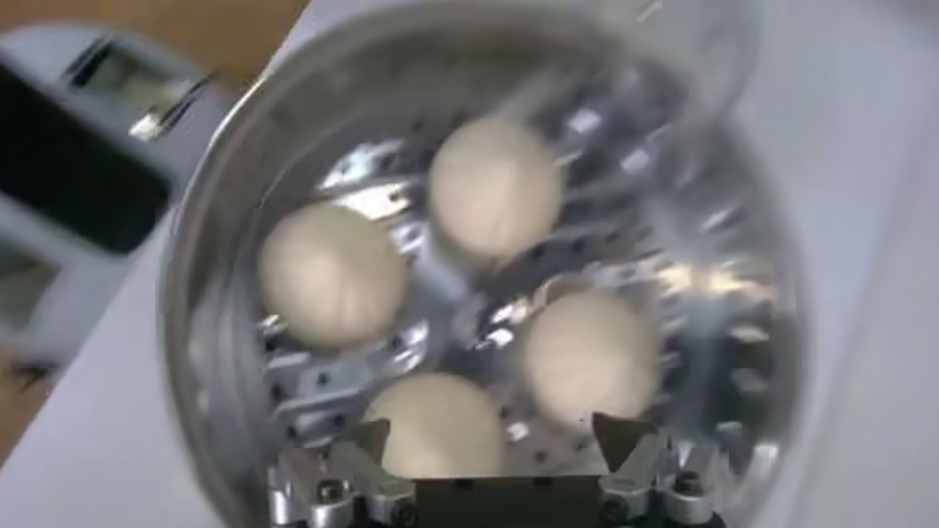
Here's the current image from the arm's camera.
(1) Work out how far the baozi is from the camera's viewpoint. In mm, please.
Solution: approx. 261mm
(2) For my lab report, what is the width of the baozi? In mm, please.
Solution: approx. 71mm
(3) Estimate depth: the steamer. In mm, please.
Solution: approx. 275mm
